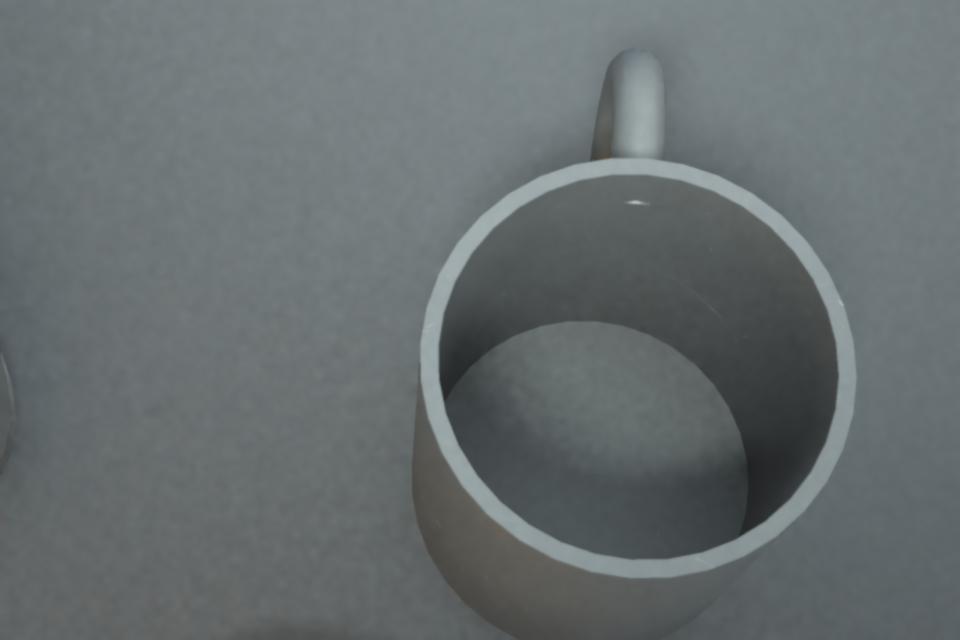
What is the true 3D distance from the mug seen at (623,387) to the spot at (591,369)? They're about 0.8 centimetres apart.
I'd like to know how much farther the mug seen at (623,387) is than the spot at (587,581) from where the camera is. Depth difference is 8.9 centimetres.
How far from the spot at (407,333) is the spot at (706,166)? About 7.8 centimetres apart.
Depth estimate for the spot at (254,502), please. Its depth is about 40.0 centimetres.
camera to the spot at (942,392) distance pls 41.5 centimetres.
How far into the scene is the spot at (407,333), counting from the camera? Approximately 41.3 centimetres.
